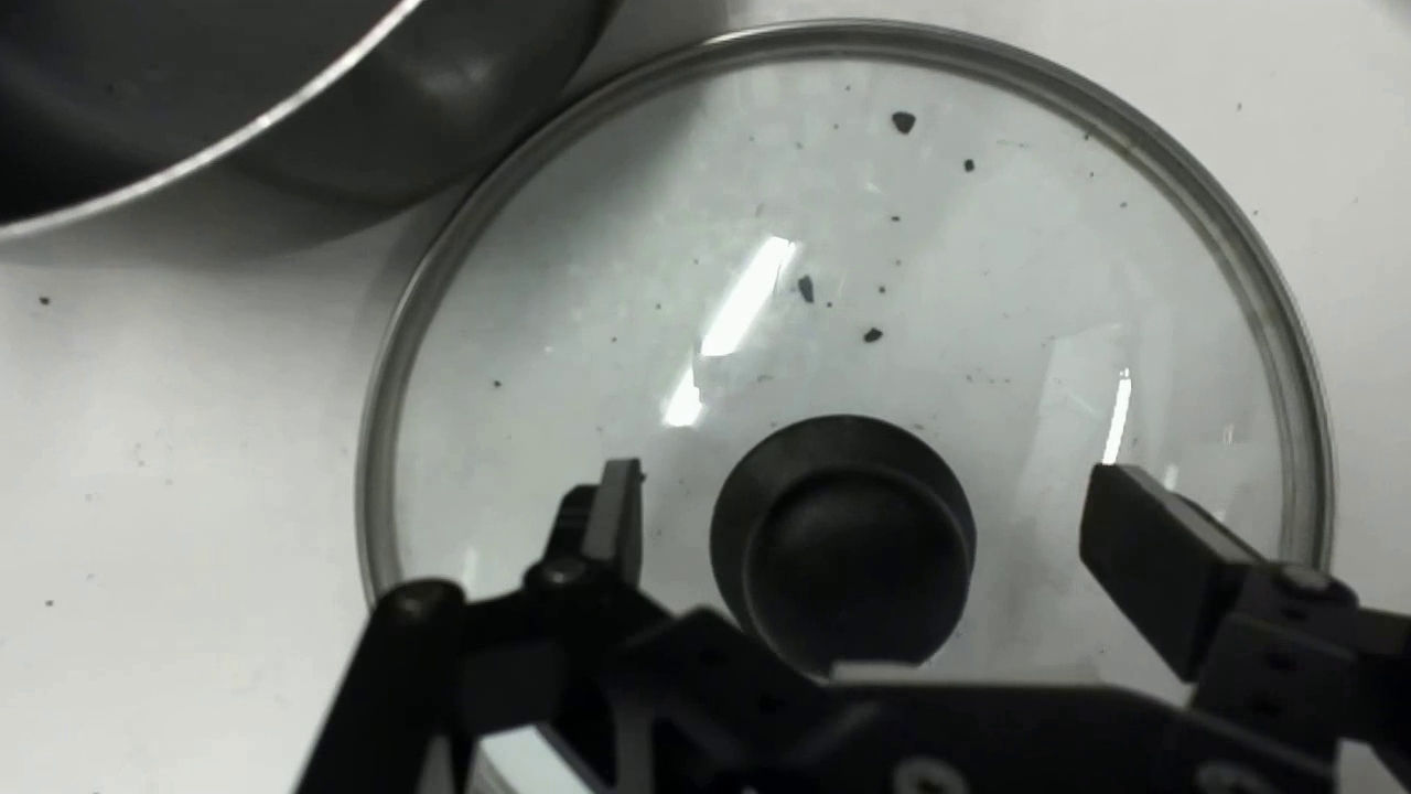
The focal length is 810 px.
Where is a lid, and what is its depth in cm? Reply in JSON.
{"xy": [854, 222], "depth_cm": 20.7}
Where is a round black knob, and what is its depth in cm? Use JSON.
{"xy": [844, 525], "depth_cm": 14.9}
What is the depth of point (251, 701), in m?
0.238
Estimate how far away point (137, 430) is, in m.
0.232
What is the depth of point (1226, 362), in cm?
20.3
